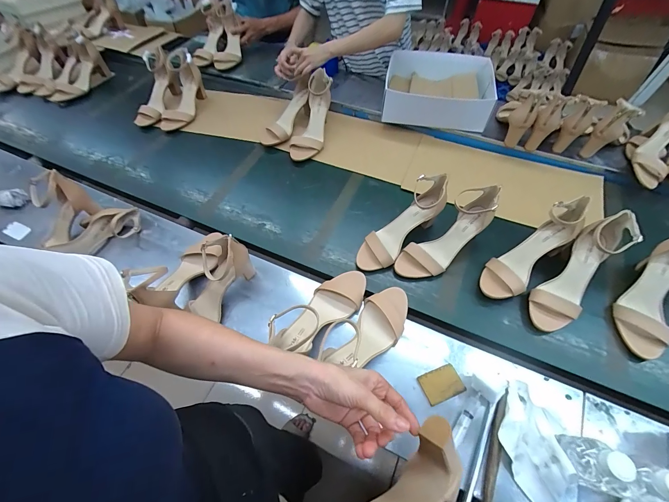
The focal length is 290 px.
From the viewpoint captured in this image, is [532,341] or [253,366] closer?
[253,366]

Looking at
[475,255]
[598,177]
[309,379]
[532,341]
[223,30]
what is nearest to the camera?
[309,379]

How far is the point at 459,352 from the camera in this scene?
56.3cm

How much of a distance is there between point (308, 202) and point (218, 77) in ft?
2.58

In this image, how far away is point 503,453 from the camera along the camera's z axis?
48.4 cm

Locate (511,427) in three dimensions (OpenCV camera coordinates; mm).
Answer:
(293, 293, 485)

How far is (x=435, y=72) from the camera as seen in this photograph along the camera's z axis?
1.10 meters

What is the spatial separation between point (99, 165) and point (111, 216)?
426mm

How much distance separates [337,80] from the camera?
1177 mm

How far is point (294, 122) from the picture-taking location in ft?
3.45

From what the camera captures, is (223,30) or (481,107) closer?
(481,107)

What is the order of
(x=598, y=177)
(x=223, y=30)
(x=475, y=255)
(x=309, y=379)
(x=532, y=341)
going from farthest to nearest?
(x=223, y=30) > (x=598, y=177) > (x=475, y=255) > (x=532, y=341) > (x=309, y=379)

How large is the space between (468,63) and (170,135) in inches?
44.30

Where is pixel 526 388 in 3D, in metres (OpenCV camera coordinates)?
(0.344, 0.247, 0.526)

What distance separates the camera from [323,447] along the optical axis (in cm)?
116.5

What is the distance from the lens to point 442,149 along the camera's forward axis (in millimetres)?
926

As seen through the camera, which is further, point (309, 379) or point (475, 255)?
point (475, 255)

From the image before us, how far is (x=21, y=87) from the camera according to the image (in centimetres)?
127.3

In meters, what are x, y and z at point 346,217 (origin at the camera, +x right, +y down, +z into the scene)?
(0.034, -0.092, 0.819)

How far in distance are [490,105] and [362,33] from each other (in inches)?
17.89

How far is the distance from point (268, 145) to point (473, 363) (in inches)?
33.60

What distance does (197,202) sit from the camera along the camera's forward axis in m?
0.87

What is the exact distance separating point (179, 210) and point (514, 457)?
0.95 metres
